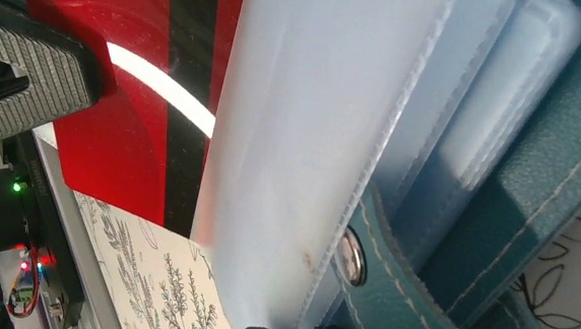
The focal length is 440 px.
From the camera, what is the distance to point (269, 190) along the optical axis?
91 millimetres

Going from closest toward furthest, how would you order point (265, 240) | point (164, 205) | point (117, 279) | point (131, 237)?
1. point (265, 240)
2. point (164, 205)
3. point (131, 237)
4. point (117, 279)

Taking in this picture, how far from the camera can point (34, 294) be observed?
0.31 metres

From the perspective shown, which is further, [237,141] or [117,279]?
[117,279]

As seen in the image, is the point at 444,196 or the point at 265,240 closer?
the point at 444,196

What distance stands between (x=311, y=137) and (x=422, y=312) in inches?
1.39

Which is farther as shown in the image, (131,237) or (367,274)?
(131,237)

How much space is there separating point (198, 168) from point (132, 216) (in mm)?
100

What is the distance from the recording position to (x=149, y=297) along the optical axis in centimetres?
19.6

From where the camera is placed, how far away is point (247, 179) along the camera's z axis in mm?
98

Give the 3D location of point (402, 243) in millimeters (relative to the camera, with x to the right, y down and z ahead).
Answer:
(19, 14, 75)

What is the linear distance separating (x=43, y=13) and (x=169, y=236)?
9.1 cm

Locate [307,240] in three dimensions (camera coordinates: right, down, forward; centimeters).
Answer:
(0.3, 1.5, 8.3)

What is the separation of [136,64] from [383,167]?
67mm

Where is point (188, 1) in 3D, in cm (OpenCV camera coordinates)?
(-2.2, -3.5, 9.5)

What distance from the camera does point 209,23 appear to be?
0.314 feet

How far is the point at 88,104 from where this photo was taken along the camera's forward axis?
0.11m

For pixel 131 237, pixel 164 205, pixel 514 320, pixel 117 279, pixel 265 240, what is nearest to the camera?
pixel 514 320

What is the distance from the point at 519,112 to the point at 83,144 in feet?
0.35

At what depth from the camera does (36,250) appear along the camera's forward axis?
1.049ft

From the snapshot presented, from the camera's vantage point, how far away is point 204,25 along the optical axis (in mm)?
97

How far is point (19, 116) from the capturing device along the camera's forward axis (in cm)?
11.2
